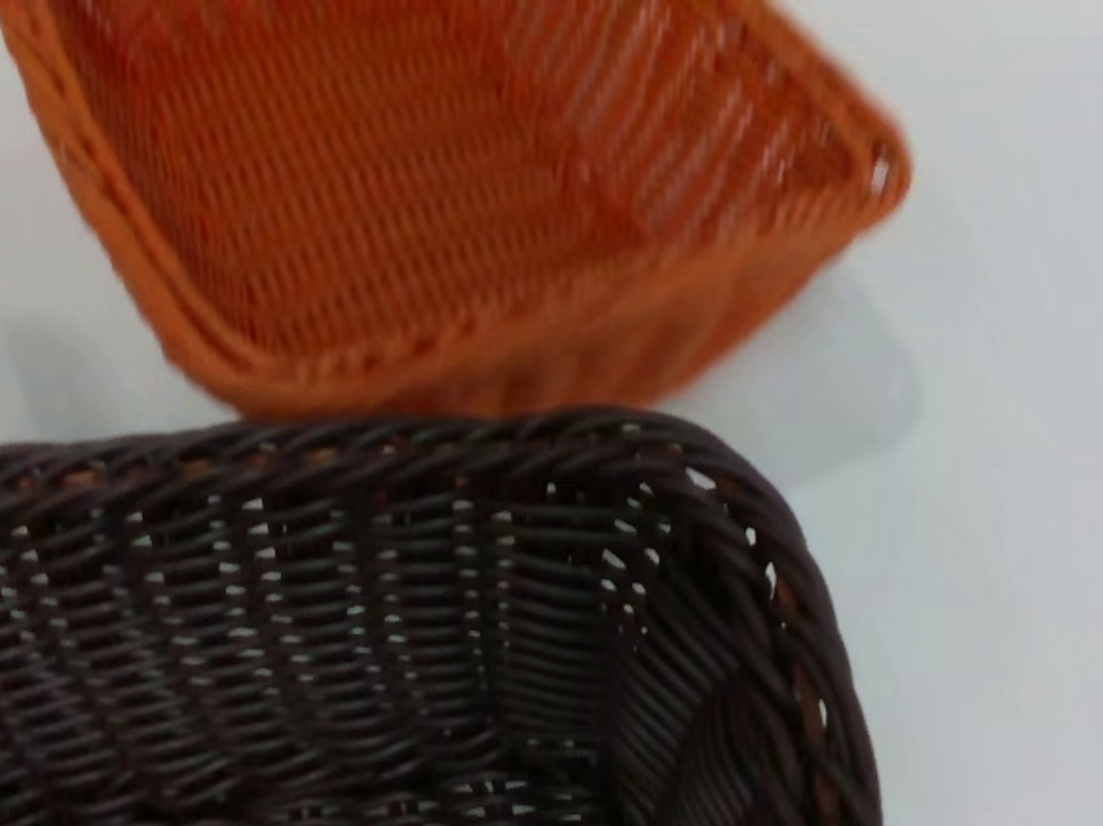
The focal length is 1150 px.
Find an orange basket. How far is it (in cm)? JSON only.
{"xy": [492, 207], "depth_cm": 39.8}
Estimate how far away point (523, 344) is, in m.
0.26
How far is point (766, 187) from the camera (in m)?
0.34
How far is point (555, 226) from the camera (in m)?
0.40
